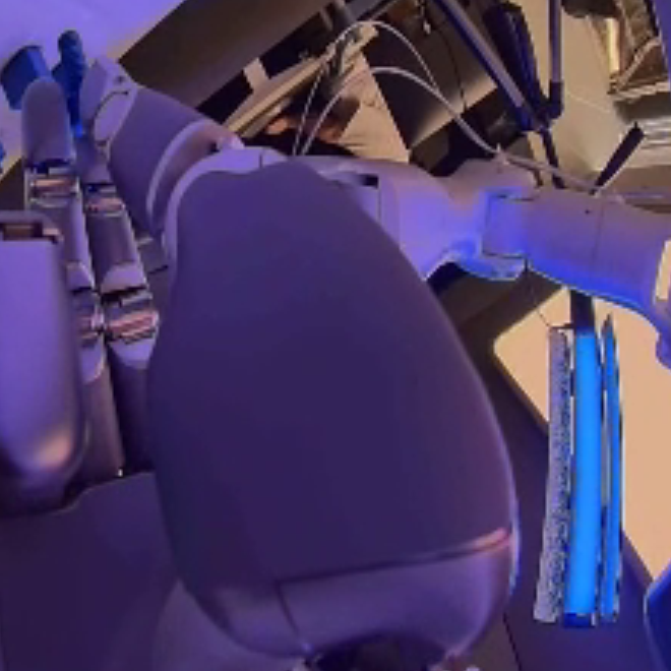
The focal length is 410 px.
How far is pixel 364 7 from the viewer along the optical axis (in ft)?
4.008

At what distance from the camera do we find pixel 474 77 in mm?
1415

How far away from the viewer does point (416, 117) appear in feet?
4.953

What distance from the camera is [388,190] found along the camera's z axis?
1.125ft

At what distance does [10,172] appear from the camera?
26.2 cm

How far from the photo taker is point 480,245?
0.489m

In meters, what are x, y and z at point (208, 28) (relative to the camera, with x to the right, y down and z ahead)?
(-0.107, -0.228, 0.323)

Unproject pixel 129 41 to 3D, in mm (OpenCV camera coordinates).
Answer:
(-130, -157, 217)

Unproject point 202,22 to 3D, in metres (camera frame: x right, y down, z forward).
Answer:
(-0.103, -0.214, 0.294)

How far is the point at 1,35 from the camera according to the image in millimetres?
110

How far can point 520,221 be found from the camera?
1.598 ft

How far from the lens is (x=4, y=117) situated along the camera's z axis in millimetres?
170
